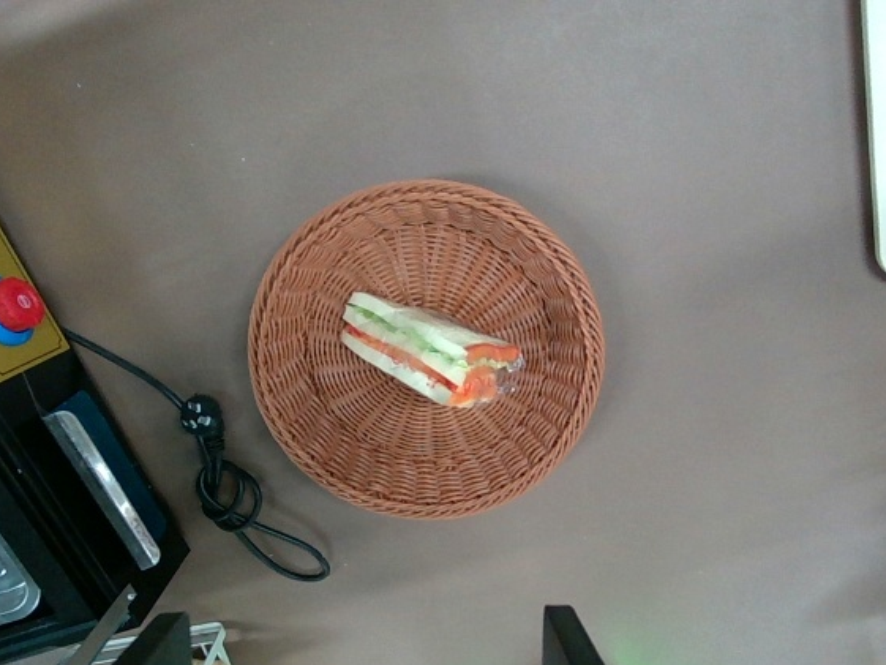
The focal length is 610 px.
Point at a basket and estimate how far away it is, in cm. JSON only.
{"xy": [340, 435], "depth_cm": 55.9}
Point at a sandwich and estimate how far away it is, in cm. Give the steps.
Position in the image: (427, 349)
Opposite edges: (414, 389), (441, 317)
Apparent size = √((441 − 414)² + (389 − 317)²) = 77 px
Real size ≈ 6.2 cm
Distance from the camera = focal length × real size ÷ apparent size = 610 × 6.2 ÷ 77 = 49.1 cm
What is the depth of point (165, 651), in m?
0.13
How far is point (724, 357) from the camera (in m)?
0.56
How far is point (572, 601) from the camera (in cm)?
64.0
